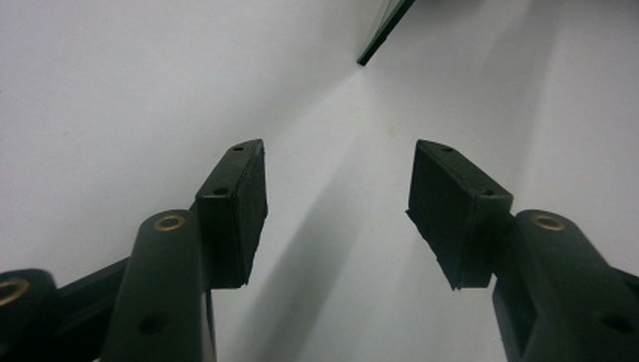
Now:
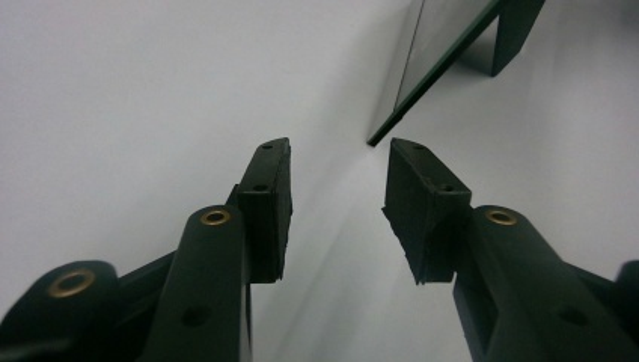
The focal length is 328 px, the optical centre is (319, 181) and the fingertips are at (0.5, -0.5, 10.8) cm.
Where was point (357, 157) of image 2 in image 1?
[346, 71]
